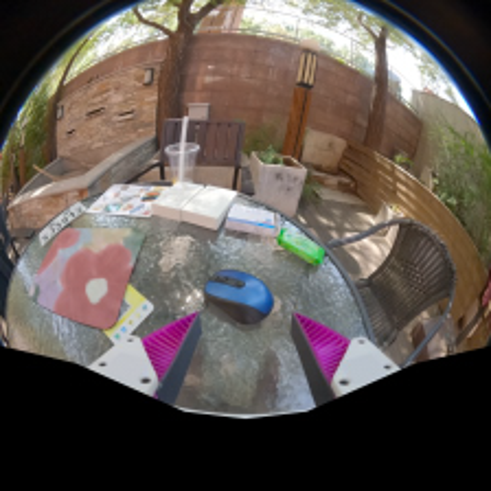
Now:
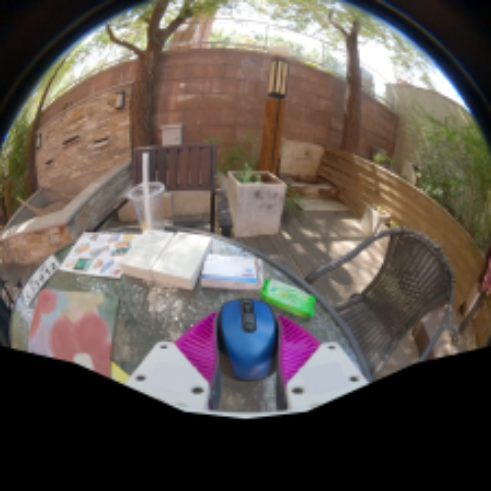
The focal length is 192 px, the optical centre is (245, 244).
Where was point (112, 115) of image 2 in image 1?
[140, 89]
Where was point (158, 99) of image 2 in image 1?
[187, 78]
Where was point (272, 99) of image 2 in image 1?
[300, 88]
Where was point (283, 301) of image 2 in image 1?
[296, 246]
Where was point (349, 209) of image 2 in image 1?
[366, 204]
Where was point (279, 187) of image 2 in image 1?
[300, 172]
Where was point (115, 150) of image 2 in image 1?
[140, 123]
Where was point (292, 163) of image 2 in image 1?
[315, 152]
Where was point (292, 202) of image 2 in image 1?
[311, 190]
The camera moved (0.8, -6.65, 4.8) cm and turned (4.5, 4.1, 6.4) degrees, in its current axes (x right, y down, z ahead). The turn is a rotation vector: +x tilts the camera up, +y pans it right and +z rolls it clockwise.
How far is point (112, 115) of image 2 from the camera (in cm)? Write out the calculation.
Same point in image 1: (140, 89)
Lens distortion: too large to triangulate
Estimated depth ≈ 179.2 cm
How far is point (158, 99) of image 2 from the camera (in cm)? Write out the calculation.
Same point in image 1: (187, 78)
Lens distortion: too large to triangulate
Estimated depth ≈ 206.7 cm
